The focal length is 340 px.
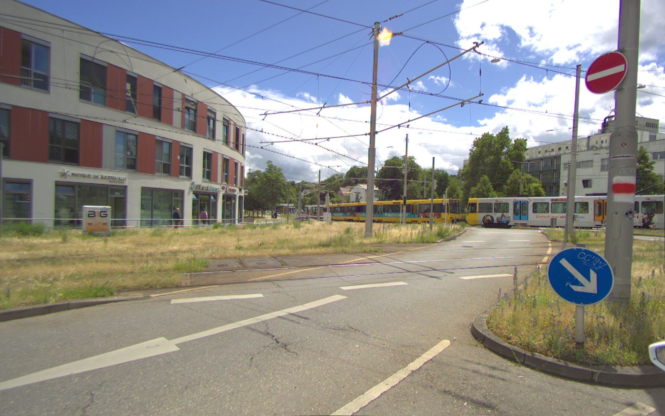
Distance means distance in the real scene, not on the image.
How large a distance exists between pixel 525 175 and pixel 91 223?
75.5m

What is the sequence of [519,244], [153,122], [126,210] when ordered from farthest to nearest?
[153,122] → [126,210] → [519,244]

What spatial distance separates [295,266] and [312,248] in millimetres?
3505

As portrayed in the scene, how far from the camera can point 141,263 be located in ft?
27.4

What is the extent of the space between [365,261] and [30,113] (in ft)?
72.4

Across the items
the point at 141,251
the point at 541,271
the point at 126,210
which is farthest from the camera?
the point at 126,210

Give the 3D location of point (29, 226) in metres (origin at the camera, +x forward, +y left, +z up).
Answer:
(15.13, 13.54, -0.69)

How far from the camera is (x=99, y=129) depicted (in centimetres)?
2274

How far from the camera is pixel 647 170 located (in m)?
47.8

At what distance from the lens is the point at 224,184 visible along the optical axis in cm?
3657

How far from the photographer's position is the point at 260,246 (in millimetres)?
12521

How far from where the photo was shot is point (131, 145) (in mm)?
24911

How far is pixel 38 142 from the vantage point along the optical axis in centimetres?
2000

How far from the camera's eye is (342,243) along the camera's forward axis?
13.9 meters

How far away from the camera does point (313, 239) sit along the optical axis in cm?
1414

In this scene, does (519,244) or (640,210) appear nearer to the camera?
(519,244)

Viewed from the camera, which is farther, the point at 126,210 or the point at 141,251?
the point at 126,210

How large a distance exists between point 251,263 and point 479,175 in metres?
64.9

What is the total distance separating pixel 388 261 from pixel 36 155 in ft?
72.6

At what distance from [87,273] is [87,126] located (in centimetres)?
1911

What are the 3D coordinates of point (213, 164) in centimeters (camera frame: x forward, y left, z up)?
(3397, 1214, 439)

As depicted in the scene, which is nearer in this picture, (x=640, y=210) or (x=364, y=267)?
(x=364, y=267)

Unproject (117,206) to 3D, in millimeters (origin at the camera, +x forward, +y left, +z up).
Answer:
(27711, 17676, 311)
